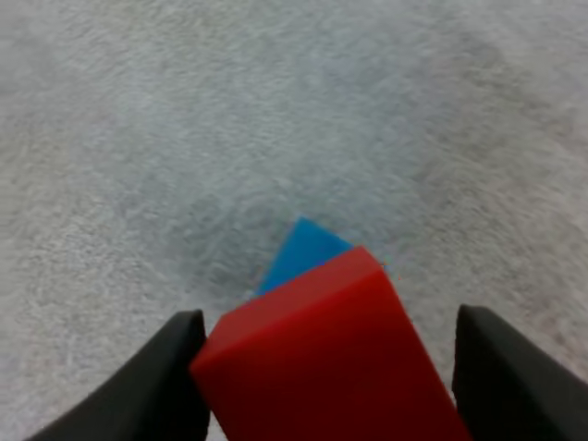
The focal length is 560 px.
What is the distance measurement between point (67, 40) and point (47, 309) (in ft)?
0.425

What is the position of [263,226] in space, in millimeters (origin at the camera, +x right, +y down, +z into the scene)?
(-14, 3, 261)

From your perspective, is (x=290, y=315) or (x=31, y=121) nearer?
(x=290, y=315)

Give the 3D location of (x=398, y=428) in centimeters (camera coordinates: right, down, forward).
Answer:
(1.9, 3.7, 10.1)

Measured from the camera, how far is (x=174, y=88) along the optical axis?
27.2 centimetres

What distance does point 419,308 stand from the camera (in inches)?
9.92

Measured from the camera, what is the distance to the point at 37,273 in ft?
0.864

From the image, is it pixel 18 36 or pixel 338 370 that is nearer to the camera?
pixel 338 370

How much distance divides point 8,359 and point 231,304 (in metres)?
0.104

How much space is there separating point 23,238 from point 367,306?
0.715 feet

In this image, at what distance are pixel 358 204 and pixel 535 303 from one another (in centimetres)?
9.0

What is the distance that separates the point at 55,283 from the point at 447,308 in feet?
0.586

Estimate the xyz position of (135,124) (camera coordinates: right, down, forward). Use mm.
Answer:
(-75, -46, 271)

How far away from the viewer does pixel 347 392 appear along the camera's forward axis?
9.9 centimetres

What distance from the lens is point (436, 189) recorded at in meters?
0.259

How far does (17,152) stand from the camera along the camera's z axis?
27.2 cm

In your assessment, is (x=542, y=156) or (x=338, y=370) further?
(x=542, y=156)

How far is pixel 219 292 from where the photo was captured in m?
0.257

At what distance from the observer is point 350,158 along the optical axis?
263 millimetres

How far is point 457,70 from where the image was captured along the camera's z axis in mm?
266

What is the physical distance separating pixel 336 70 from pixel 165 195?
0.100 metres
